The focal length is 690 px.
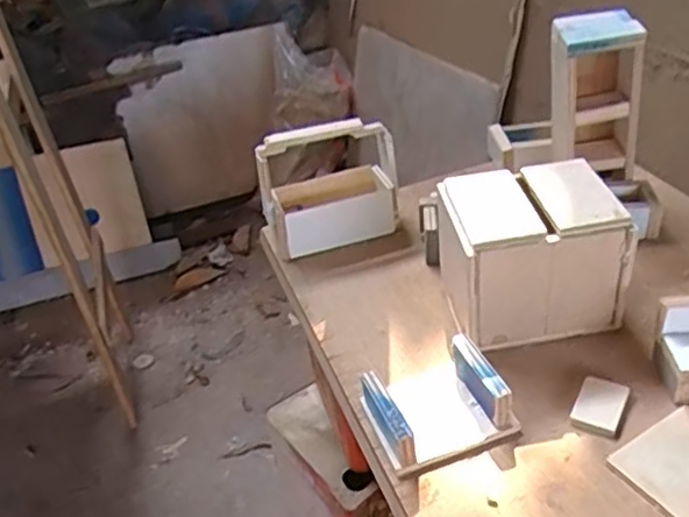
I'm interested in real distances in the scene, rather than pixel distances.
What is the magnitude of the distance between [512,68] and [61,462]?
1387 millimetres

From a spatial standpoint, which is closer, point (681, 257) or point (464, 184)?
point (464, 184)

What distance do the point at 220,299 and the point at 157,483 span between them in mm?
659

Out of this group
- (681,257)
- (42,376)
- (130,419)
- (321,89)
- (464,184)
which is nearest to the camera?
(464,184)

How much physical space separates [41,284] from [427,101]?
1297 millimetres

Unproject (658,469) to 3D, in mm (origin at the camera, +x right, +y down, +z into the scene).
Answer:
(254, 171, 547)

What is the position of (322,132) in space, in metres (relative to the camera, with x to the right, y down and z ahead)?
(-0.026, -0.153, 0.837)

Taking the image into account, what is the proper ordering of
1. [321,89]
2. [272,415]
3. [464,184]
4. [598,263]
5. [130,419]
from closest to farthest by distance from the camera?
[598,263]
[464,184]
[272,415]
[130,419]
[321,89]

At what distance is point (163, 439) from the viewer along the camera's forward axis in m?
1.665

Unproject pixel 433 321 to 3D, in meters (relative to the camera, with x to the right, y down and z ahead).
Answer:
(0.098, 0.069, 0.749)

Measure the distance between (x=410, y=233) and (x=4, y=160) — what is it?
2.612ft

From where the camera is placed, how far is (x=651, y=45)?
3.591 feet

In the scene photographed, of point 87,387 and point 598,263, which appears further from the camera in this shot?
point 87,387

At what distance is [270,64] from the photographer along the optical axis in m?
2.165

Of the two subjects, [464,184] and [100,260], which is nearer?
[464,184]

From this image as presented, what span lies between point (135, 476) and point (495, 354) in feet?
3.781

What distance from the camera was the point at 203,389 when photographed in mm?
1805

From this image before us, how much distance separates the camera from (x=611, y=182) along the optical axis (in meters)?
0.863

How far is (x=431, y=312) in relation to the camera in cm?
76.4

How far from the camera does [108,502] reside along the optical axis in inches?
59.66

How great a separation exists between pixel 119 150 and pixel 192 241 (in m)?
0.387

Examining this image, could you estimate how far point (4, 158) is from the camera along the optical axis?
48.98 inches

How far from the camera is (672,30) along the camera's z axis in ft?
3.533
